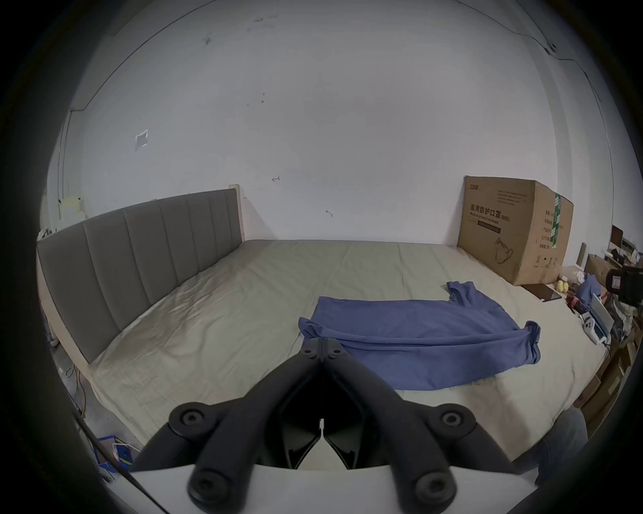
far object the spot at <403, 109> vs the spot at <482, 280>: spot at <403, 109>
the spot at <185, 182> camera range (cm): 113.7
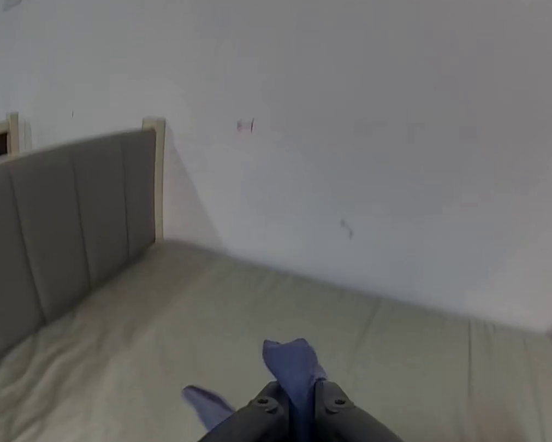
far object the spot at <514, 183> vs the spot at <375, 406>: spot at <514, 183>
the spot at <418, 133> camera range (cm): 70.6
